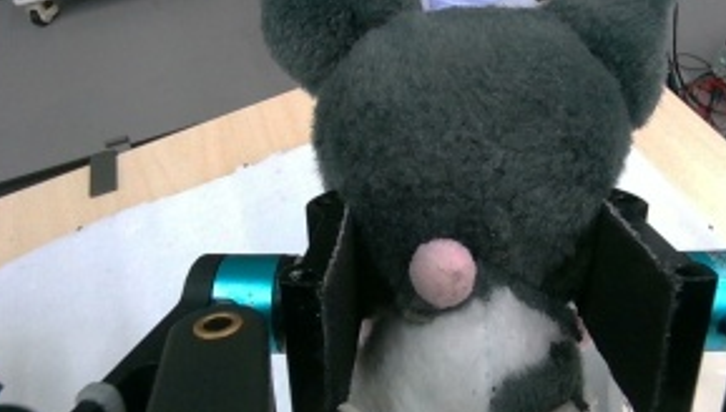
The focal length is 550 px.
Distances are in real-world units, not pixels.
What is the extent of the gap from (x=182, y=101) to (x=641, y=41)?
1450 mm

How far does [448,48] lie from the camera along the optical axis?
7.4cm

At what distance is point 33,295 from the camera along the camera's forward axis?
376 millimetres

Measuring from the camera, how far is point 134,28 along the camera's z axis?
5.405 feet

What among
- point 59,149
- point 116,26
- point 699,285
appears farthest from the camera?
point 116,26

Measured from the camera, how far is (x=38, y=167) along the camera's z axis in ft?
4.451

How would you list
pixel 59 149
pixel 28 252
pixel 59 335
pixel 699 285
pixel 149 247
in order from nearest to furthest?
pixel 699 285
pixel 59 335
pixel 149 247
pixel 28 252
pixel 59 149

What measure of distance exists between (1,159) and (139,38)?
0.484 m

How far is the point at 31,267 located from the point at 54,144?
1150 mm

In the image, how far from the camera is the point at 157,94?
145.6 cm

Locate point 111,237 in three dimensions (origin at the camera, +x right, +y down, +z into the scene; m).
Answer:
(-0.172, 0.022, 0.395)

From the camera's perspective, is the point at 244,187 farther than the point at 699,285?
Yes

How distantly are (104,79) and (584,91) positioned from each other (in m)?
1.647

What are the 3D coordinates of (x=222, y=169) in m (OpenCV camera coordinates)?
(-0.108, -0.028, 0.439)

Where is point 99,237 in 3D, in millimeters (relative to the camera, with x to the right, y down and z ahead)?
(-182, 22, 397)

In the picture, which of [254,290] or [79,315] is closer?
[254,290]

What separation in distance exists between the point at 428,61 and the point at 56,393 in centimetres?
34.3

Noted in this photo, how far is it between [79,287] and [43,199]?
115 millimetres

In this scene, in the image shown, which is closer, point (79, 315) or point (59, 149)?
point (79, 315)

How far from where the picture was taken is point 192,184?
43.4 centimetres

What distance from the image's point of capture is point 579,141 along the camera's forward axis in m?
0.073

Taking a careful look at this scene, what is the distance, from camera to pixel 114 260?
38.3cm

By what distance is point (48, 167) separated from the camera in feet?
4.435
